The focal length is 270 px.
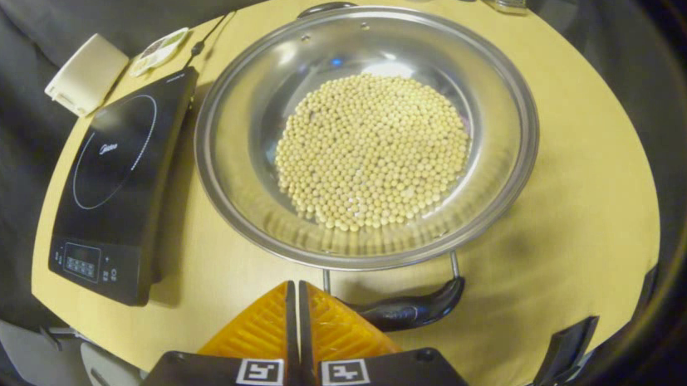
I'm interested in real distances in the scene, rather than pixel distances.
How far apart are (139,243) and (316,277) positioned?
0.547ft

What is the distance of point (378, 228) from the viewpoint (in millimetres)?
222

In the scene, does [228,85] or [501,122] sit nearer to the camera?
[501,122]

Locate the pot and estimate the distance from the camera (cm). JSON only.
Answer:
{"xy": [366, 137], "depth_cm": 25.6}

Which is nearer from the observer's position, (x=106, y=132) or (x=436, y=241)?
(x=436, y=241)

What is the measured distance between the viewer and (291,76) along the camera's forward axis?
0.873 ft

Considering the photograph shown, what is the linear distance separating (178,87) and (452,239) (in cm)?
36.0

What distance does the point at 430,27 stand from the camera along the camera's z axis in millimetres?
212

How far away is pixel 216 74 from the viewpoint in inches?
14.18

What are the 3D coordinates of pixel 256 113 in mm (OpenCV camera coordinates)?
(-88, -94, 253)

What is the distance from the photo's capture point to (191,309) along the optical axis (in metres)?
0.219

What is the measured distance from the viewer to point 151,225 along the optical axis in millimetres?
203

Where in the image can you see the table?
(580,146)

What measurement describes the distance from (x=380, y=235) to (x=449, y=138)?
0.124 meters

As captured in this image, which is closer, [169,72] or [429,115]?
[429,115]

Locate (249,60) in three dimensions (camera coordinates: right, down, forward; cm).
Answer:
(-9.1, -15.4, 22.8)

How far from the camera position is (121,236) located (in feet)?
0.634

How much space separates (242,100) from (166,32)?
1.863 feet

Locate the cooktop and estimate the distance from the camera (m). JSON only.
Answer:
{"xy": [122, 182], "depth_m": 0.222}

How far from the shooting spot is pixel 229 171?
0.209 m
